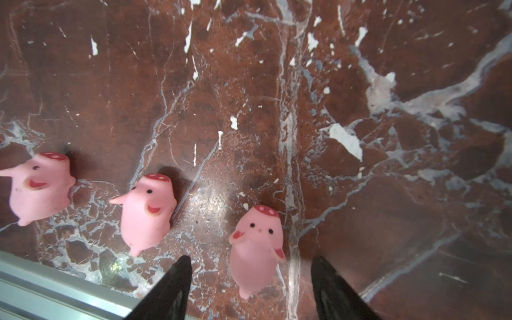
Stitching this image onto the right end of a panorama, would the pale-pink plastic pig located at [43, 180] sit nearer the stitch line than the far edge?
yes

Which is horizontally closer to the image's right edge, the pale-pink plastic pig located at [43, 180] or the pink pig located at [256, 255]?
the pink pig

